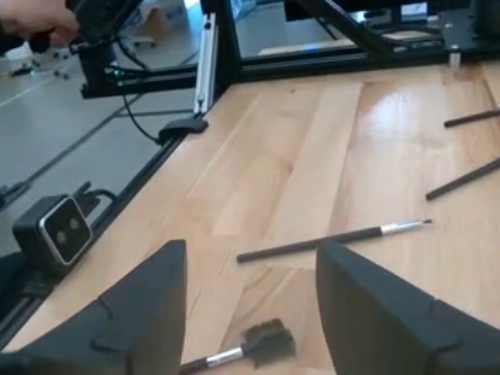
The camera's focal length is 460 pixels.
- hand lateral shift for the small flat-tip brush near x=267, y=347: right: 2 centimeters
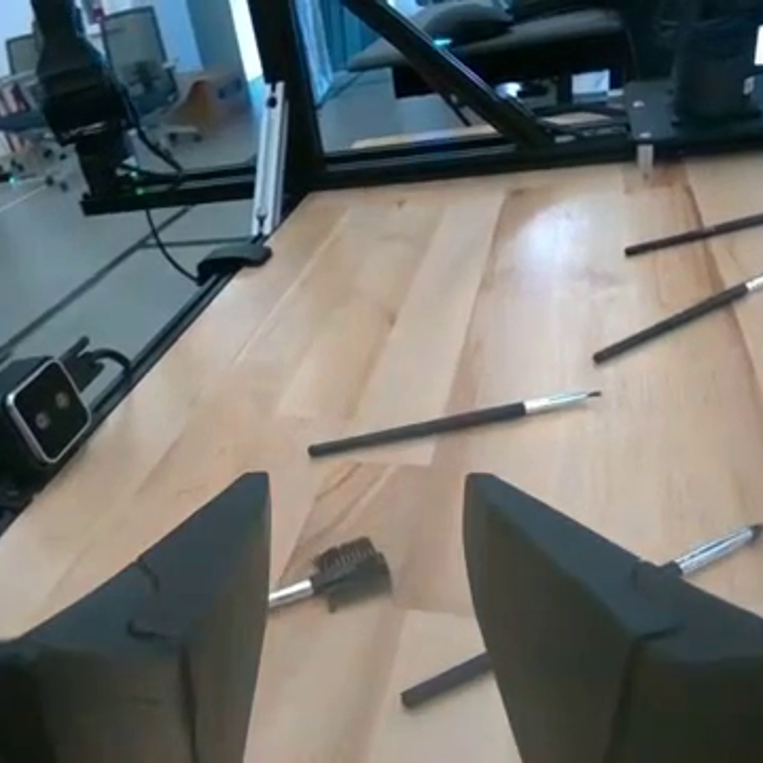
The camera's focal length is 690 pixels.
- hand lateral shift for the slim handle near x=424, y=698: right: 3 centimeters
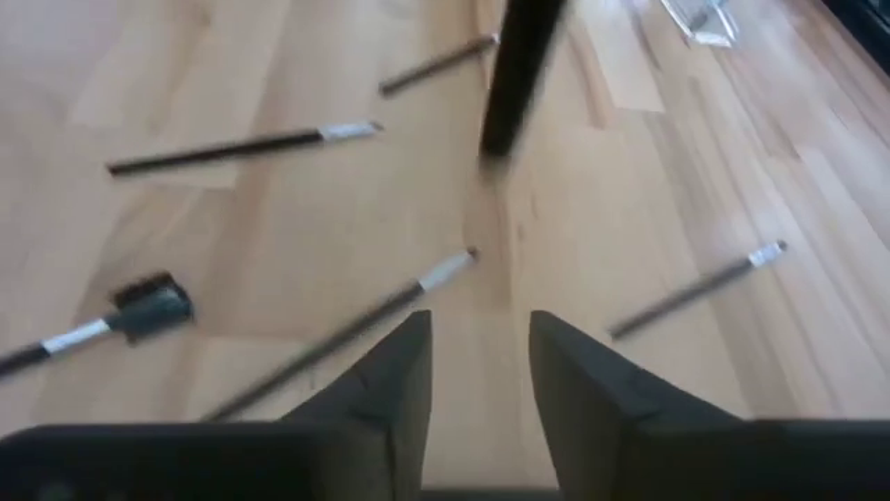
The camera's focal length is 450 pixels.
- hand lateral shift for the small flat-tip brush near x=335, y=132: left: 7 centimeters
